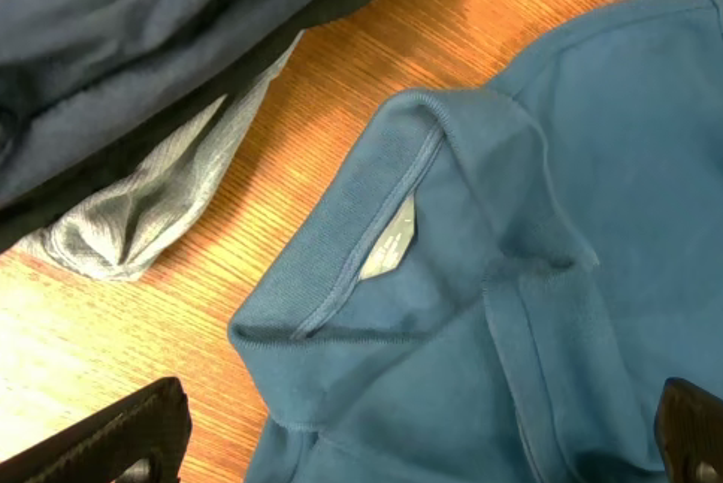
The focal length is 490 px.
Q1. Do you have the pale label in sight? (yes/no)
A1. Yes.

